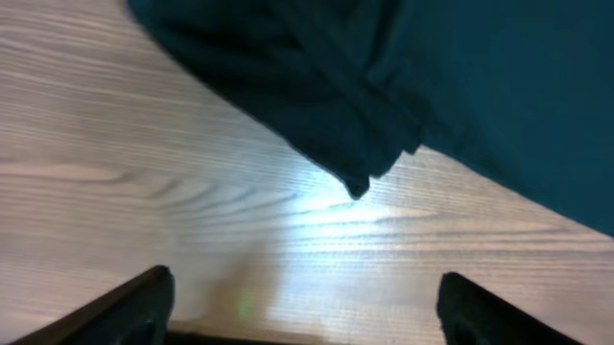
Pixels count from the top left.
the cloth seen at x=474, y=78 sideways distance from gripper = 10.7 centimetres right
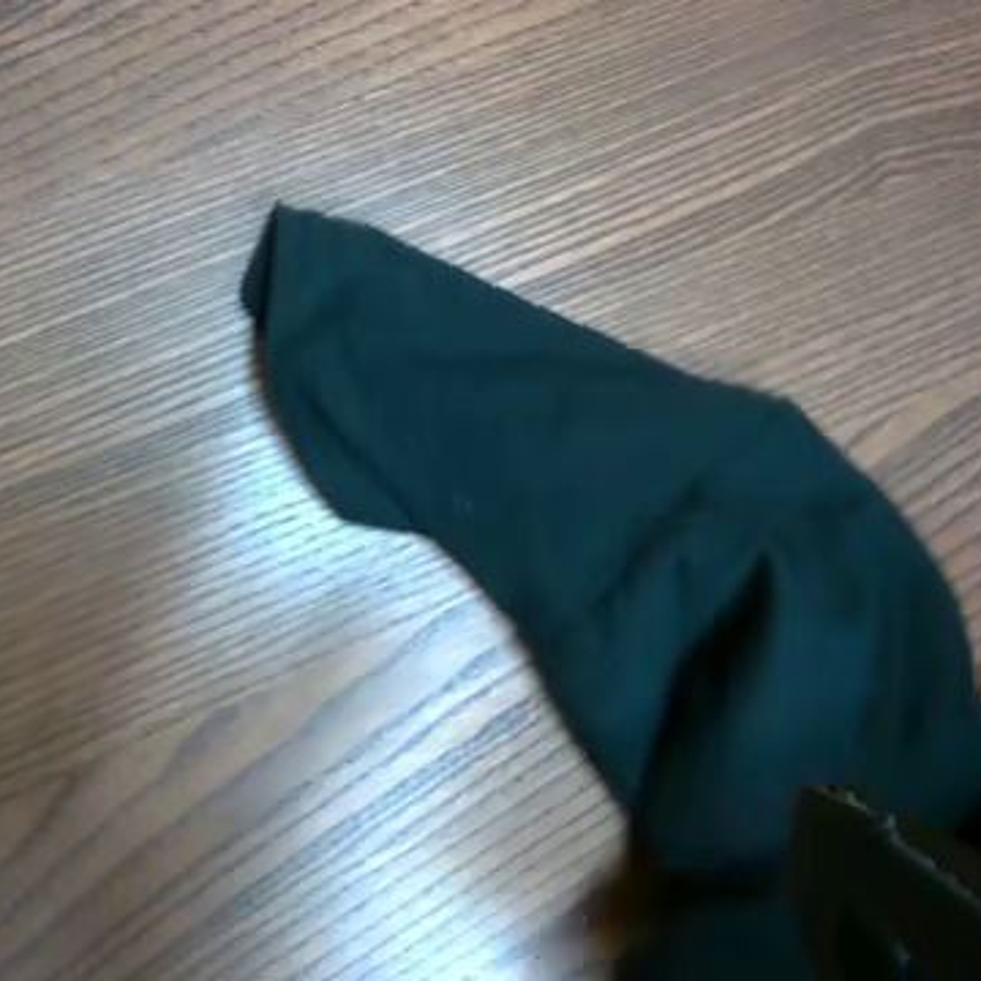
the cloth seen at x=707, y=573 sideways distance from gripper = 11.7 centimetres right
